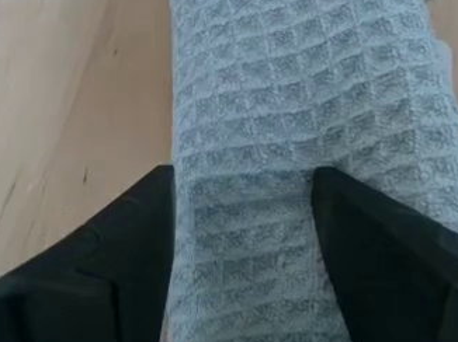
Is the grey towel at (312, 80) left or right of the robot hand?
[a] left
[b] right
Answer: [b]
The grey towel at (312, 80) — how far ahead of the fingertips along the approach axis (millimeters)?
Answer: 18 millimeters
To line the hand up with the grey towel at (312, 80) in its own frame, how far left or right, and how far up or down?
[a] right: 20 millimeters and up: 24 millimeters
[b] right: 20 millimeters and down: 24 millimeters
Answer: [a]
